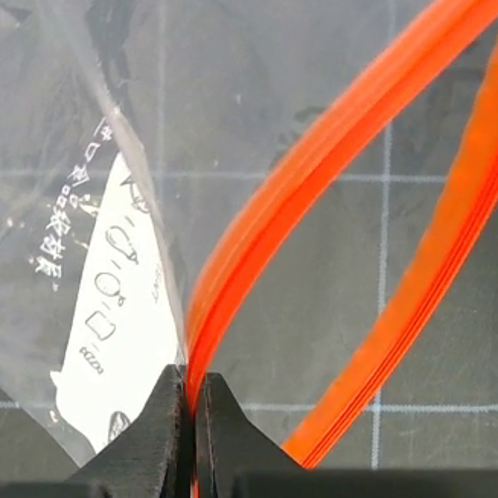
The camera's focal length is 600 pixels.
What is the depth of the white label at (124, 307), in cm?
27.9
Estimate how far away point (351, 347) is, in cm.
28.2
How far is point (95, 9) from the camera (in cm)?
26.7
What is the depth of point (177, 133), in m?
0.272
